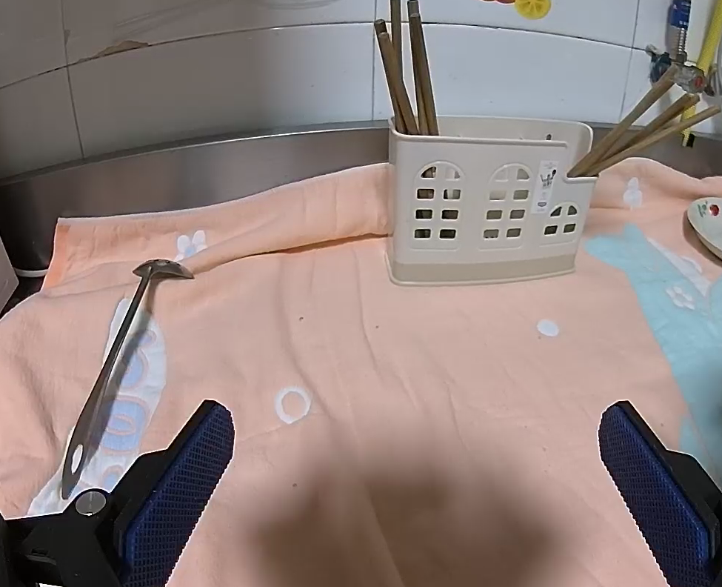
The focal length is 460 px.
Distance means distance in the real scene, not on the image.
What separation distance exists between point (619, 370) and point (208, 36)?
48.3cm

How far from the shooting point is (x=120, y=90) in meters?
0.39

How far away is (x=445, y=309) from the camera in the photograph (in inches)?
15.39

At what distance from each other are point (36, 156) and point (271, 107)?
28.6cm

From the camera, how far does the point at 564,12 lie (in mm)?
409

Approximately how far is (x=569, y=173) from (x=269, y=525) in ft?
1.19

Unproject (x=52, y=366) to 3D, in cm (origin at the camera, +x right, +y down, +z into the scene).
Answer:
(-25.2, 6.0, 30.6)

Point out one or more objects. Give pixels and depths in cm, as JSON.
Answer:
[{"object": "tabletop", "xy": [413, 539], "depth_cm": 22.7}]

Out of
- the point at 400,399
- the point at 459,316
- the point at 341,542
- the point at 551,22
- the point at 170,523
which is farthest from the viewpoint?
the point at 551,22

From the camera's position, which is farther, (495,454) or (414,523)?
(495,454)

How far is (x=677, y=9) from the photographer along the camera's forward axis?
37.8cm

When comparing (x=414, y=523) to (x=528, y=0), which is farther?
(x=528, y=0)

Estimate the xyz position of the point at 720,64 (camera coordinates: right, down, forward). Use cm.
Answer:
(49.4, -32.2, 42.8)

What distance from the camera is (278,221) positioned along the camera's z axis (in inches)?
17.66

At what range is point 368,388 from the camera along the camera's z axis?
320 mm

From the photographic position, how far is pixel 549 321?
0.37 m

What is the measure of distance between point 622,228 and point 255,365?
464 mm

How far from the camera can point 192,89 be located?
0.41 metres
